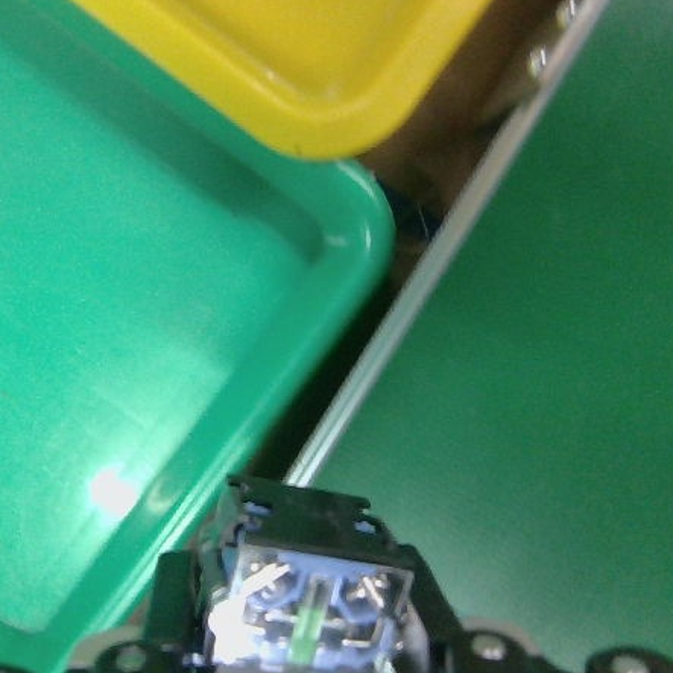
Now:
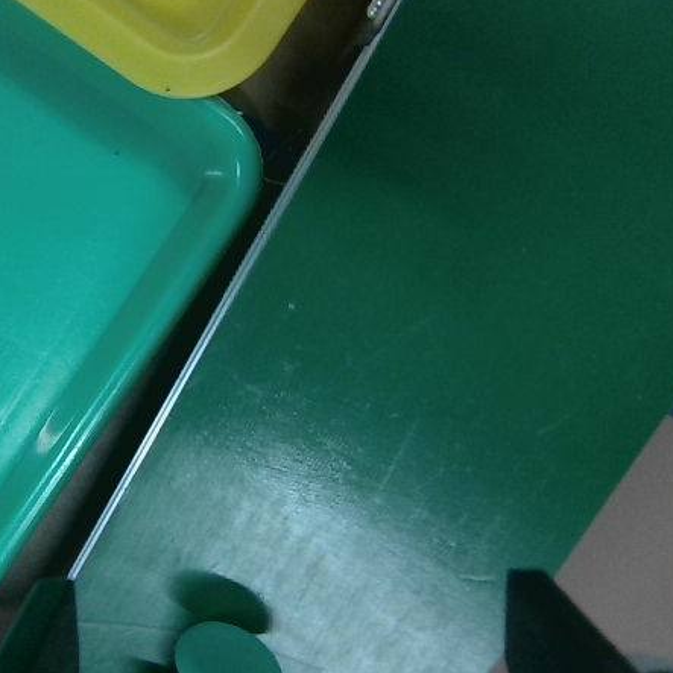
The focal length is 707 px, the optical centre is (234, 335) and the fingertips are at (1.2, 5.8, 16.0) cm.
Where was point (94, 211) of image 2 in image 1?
[210, 276]
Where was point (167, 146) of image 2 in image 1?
[291, 208]
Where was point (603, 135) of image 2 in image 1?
out of view
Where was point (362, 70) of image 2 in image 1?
[525, 132]
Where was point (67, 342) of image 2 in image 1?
[174, 411]
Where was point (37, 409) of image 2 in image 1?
[141, 479]
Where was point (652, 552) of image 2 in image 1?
out of view
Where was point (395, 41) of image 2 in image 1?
[570, 100]
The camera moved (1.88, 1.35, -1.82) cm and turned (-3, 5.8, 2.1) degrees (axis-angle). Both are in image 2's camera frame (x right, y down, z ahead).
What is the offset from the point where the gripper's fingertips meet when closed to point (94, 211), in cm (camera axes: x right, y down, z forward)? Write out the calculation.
Match in image 1: (210, 276)
Lens distortion: small
With the camera's turn undone = (210, 276) rotated by (3, -5.8, -2.1) degrees = (135, 240)
Disparity in x = 135 − 94 = 41 px
Pixels from centre = 135 − 234 = -99 px
Depth = (focal length × move right − pixels from centre × move ahead) ÷ disparity = (707 × 1.88 − (-99) × (-1.82)) ÷ 41 = (1329.16 − 180.18) ÷ 41 = 1148.98 ÷ 41 = 28.0 cm
Right of the camera = (x − centre x) × depth ÷ focal length = (94 − 234) × 28.0 ÷ 707 = -5.5 cm
Down from the camera = (y − centre y) × depth ÷ focal length = (211 − 335) × 28.0 ÷ 707 = -4.9 cm
Offset = (right, down, depth) − fingertips = (-5.5, -4.9, 28.0) − (1.2, 5.8, 16.0) = (-6.7, -10.7, 12.0) cm
Between the fingers? no
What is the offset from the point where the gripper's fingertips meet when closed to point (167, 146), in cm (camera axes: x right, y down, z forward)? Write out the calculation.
Match in image 1: (291, 208)
Lens distortion: small
With the camera's turn undone = (291, 208) rotated by (3, -5.8, -2.1) degrees = (214, 169)
Disparity in x = 214 − 167 = 47 px
Pixels from centre = 214 − 234 = -20 px
Depth = (focal length × move right − pixels from centre × move ahead) ÷ disparity = (707 × 1.88 − (-20) × (-1.82)) ÷ 47 = (1329.16 − 36.4) ÷ 47 = 1292.76 ÷ 47 = 27.5 cm
Right of the camera = (x − centre x) × depth ÷ focal length = (167 − 234) × 27.5 ÷ 707 = -2.6 cm
Down from the camera = (y − centre y) × depth ÷ focal length = (146 − 335) × 27.5 ÷ 707 = -7.4 cm
Offset = (right, down, depth) − fingertips = (-2.6, -7.4, 27.5) − (1.2, 5.8, 16.0) = (-3.8, -13.2, 11.5) cm
Between the fingers? no
